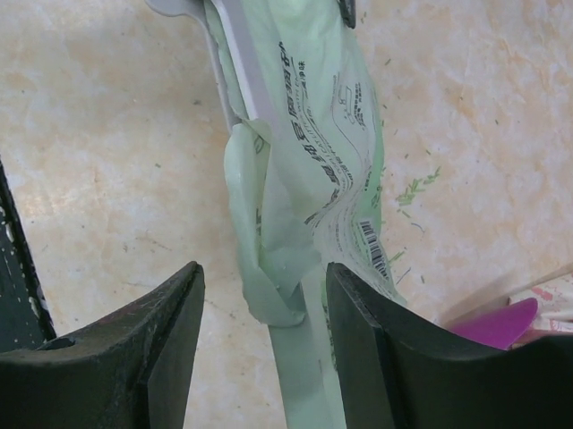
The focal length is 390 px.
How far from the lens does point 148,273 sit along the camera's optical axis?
0.34 metres

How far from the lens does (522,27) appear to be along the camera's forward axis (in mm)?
464

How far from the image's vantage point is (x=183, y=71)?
1.134 ft

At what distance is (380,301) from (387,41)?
0.38m

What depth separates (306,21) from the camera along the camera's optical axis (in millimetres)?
202

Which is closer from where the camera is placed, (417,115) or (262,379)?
(262,379)

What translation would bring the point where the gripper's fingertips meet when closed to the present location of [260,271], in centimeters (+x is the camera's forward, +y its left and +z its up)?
(-1.5, 0.1, 0.2)

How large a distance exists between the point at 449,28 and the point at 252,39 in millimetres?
361

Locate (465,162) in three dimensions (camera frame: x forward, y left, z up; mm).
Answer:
(440, -201, 59)

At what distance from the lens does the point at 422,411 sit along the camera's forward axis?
0.06 meters

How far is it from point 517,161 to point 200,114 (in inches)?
14.63

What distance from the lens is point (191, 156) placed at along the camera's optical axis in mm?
348

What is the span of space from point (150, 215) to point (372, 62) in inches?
10.64

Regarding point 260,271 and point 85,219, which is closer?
point 260,271

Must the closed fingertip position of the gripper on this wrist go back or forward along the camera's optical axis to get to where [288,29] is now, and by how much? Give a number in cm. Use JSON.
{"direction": "forward", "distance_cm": 4.3}

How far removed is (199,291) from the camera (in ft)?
0.46

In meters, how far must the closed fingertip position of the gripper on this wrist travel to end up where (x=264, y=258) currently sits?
0.01

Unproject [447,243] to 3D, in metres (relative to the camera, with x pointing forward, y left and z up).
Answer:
(0.433, -0.179, -0.033)

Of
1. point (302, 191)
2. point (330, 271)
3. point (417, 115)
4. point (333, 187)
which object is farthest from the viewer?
point (417, 115)

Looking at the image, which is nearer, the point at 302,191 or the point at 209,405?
the point at 302,191

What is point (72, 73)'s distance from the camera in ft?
1.04

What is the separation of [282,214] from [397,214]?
0.968 ft

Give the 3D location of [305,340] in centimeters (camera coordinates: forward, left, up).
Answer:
(14.5, -0.7, -4.7)

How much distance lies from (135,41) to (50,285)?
220 millimetres

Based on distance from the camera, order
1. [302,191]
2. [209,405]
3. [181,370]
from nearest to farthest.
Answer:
[181,370] < [302,191] < [209,405]

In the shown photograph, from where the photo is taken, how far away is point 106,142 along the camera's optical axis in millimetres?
327

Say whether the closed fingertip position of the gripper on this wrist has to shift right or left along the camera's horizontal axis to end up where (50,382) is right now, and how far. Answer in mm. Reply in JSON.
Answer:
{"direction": "left", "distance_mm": 21}
